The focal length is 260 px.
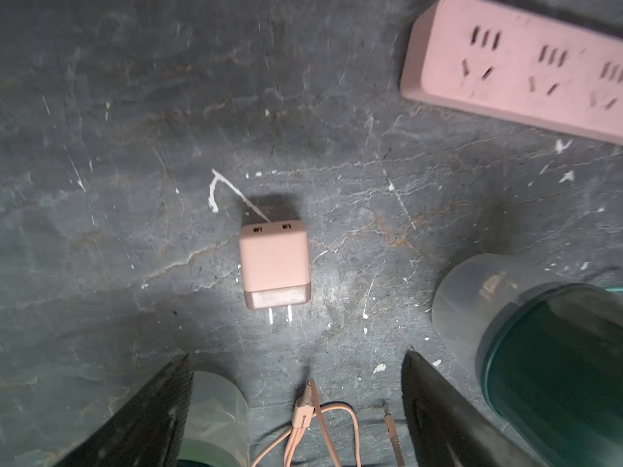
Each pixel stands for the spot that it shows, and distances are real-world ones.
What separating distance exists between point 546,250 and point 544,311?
101mm

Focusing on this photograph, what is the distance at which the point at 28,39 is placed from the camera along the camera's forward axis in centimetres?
12.1

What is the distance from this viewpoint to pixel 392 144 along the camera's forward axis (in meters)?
0.173

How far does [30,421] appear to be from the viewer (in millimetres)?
182

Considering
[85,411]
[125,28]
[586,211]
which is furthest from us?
[586,211]

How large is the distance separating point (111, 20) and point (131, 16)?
0.035 feet

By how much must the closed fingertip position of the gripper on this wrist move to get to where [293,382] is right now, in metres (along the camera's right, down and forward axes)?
(-0.010, 0.065, 0.118)

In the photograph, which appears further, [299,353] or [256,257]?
[299,353]

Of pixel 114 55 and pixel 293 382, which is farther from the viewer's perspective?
pixel 293 382

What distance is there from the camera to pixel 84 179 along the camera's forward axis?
0.144 meters

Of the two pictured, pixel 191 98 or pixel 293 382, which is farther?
pixel 293 382

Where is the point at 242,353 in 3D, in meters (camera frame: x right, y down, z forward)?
(-0.053, 0.085, 0.198)

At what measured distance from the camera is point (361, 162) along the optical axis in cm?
17.2

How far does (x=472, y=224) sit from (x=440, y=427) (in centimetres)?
16.7

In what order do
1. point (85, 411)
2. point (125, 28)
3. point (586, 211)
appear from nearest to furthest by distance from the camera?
point (125, 28), point (85, 411), point (586, 211)

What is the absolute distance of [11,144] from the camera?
5.20 inches

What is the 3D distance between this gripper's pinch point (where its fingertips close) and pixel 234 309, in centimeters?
10.2

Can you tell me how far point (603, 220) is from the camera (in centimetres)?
22.4

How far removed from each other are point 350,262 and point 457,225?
84 mm

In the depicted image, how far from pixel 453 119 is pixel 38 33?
0.787 ft

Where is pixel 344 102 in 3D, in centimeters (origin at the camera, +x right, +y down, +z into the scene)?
(2.0, -7.6, 16.0)

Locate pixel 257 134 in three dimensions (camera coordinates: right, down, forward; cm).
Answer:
(-3.3, -5.7, 15.5)

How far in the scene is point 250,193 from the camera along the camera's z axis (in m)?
0.165

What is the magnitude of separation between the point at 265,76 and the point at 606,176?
263mm

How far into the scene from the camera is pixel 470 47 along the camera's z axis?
0.461 ft

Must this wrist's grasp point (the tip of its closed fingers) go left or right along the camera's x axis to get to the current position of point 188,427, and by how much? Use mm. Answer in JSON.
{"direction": "left", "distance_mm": 63}

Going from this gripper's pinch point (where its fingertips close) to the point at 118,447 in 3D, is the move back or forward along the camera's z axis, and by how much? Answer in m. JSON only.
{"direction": "back", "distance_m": 0.040}
